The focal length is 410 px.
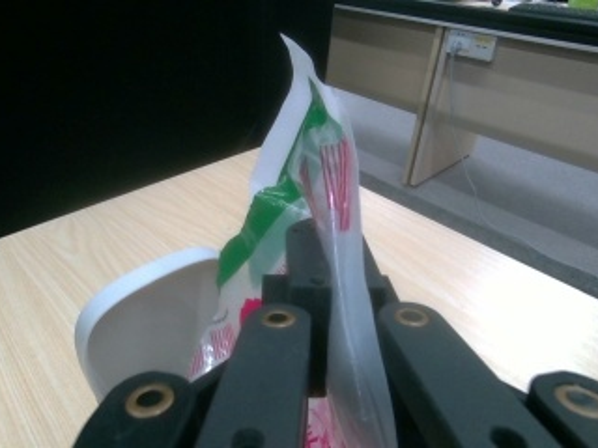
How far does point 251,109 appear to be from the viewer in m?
1.22

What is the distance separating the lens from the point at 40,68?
0.76 meters

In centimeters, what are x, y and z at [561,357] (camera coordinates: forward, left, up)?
(35.8, -22.6, -11.5)

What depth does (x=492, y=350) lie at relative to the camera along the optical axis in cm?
35.9

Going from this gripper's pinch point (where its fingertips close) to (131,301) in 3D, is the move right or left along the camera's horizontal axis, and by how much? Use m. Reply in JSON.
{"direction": "left", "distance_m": 0.066}

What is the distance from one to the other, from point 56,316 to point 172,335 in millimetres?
246

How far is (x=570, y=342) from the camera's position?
0.37 metres

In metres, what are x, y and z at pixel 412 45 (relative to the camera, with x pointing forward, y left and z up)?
(1.634, -0.449, 0.712)

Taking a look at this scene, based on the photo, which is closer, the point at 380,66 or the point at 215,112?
the point at 215,112

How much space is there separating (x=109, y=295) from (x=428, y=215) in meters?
1.73

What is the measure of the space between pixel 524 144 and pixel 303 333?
171.0cm

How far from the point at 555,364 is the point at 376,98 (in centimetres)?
165.0

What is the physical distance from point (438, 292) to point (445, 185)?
1669 mm

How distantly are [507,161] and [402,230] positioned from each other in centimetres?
201.0

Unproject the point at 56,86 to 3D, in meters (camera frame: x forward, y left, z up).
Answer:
(0.796, 0.489, 0.278)

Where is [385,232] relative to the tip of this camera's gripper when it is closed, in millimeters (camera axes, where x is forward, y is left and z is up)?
(381, -100, -4)

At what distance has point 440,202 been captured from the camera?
1.85 meters

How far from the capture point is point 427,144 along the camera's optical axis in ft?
5.92

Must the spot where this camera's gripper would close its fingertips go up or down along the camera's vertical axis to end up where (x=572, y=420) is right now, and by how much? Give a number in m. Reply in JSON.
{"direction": "down", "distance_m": 0.019}

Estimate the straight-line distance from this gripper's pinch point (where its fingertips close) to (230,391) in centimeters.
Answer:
6.2

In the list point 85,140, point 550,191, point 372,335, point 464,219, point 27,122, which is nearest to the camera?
point 372,335

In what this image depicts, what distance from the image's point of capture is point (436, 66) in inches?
62.60

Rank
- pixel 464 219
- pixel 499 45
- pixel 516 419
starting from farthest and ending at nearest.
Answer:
pixel 464 219, pixel 499 45, pixel 516 419

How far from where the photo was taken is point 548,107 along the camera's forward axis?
4.676ft

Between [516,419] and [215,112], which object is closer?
[516,419]

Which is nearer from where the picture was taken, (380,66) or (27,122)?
(27,122)

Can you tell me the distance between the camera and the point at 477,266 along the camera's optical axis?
453 millimetres
